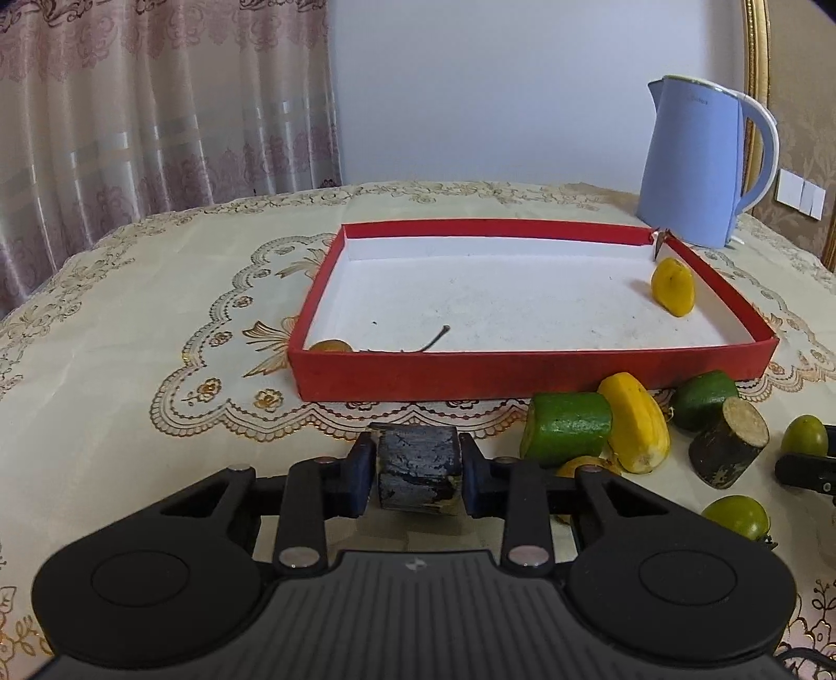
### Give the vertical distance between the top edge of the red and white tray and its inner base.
3.2 cm

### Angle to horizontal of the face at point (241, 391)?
0 degrees

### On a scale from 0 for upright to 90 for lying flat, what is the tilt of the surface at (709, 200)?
6 degrees

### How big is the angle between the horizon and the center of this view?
36 degrees

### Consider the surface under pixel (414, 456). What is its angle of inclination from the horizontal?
6 degrees

